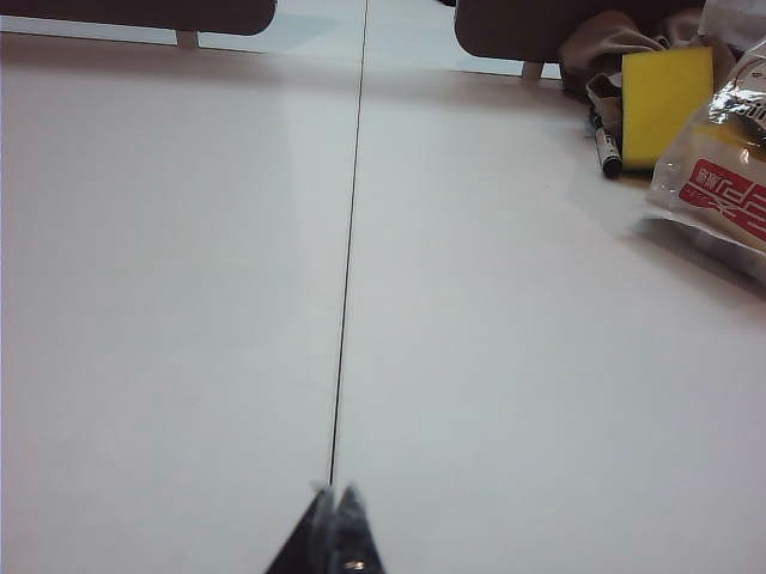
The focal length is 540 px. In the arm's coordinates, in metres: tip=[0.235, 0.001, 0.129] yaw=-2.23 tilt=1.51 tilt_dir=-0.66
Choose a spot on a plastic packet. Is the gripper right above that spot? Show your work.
Plastic packet: pixel (718, 179)
Spot straight below the gripper: below the picture
Gap right in the picture ≈ 0.217 m
Gap up in the picture ≈ 0.270 m
Picture right, in the arm's axes = (cos(yaw), sin(yaw)) = (cos(-2.23), sin(-2.23)) = (-0.612, -0.790)
Picture up, in the arm's axes = (-sin(yaw), cos(yaw)) = (0.790, -0.612)
Move = gap right × picture right + gap up × picture up = 0.217 × (-0.612, -0.790) + 0.270 × (0.790, -0.612) = (0.080, -0.337) m
New position = tip + move = (0.235, 0.001) + (0.080, -0.337) = (0.315, -0.336) m
Distance to move = √(0.080² + (-0.337)²) = 0.346 m
Lined up (within 0.02 m)? 0.346 ≥ 0.02, so no
